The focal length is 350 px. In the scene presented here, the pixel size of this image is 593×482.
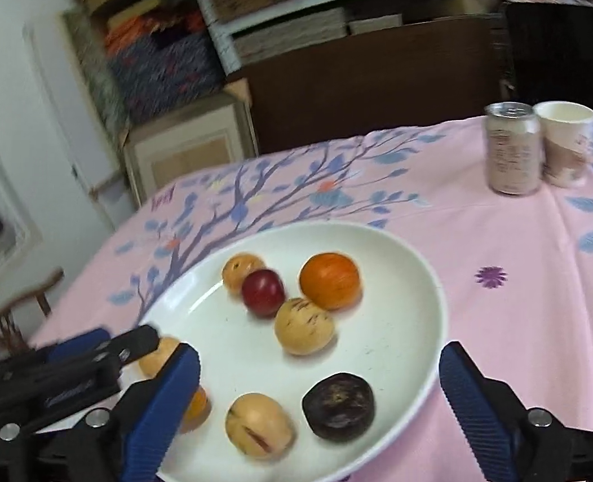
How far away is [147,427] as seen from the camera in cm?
7.5

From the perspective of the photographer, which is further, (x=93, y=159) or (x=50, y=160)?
(x=93, y=159)

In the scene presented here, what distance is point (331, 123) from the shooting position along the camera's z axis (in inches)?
42.88

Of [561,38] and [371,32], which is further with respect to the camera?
[371,32]

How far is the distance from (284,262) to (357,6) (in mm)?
1035

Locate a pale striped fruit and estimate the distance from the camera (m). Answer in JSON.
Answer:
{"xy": [260, 426], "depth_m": 0.177}

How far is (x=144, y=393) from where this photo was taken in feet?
0.280

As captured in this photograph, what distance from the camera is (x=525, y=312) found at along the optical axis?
0.210m

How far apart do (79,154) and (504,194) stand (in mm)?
1486

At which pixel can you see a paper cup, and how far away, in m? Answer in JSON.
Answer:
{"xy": [564, 140], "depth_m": 0.267}

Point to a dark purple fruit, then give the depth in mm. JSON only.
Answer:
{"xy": [339, 406], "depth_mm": 177}

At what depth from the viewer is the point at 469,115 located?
940 mm

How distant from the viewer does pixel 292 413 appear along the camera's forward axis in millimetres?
209

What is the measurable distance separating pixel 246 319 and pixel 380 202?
0.198 meters

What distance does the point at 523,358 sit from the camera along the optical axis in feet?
0.601

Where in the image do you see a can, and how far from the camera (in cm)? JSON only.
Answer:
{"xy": [513, 149], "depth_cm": 28.9}

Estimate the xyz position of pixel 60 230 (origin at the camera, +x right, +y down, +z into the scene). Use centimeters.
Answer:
(-94.6, -5.0, 115.4)

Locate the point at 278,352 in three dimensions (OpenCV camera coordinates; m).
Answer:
(-0.015, 0.085, 0.257)

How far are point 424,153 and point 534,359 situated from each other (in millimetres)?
330

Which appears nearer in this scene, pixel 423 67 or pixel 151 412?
pixel 151 412

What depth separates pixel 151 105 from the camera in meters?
1.365
